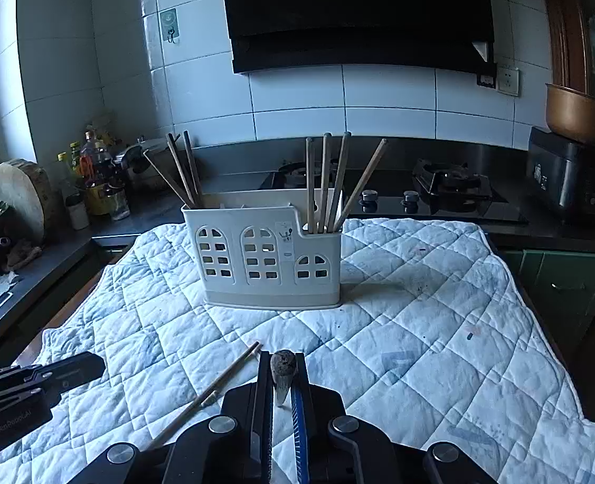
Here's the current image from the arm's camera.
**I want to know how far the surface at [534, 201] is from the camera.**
81.6 centimeters

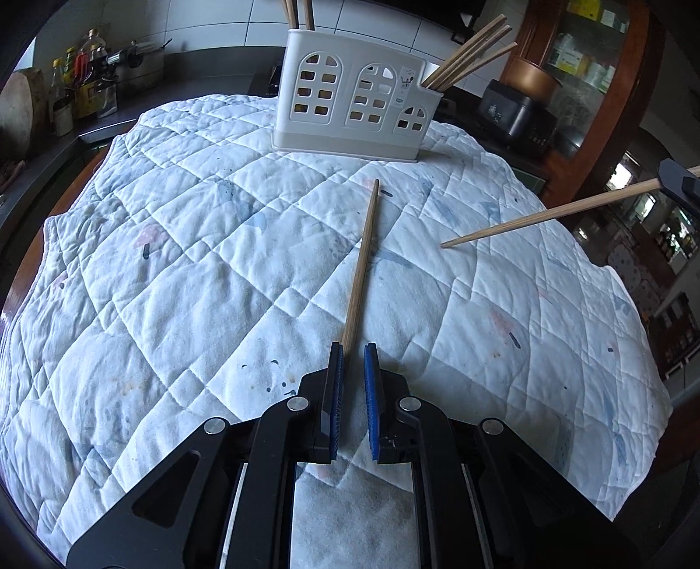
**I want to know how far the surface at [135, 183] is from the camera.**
18.8 centimeters

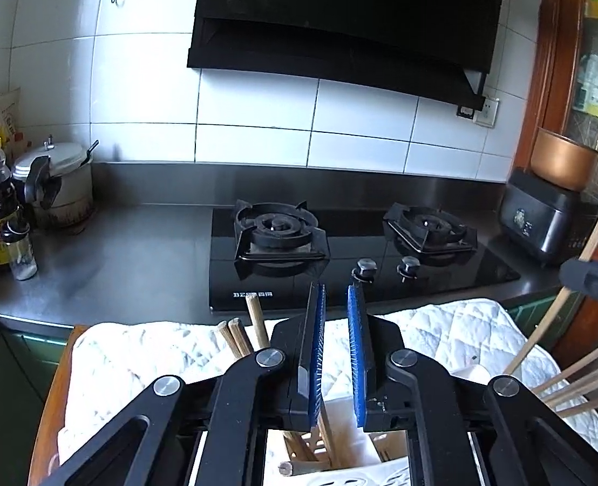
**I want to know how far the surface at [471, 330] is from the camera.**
51.0 centimeters

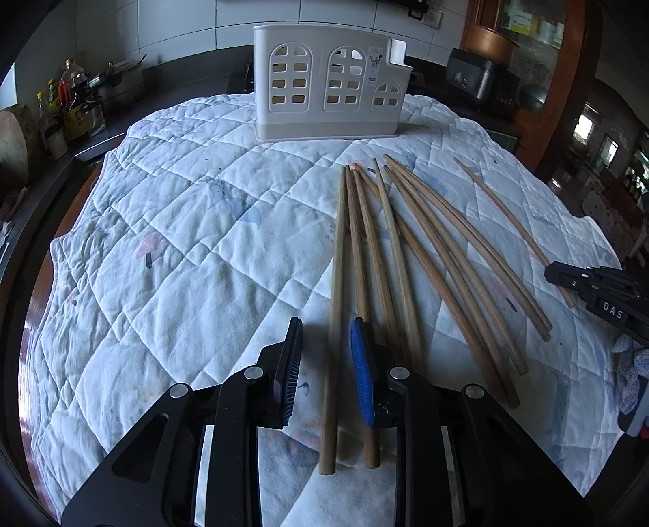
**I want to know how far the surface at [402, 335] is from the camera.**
13.1 centimeters

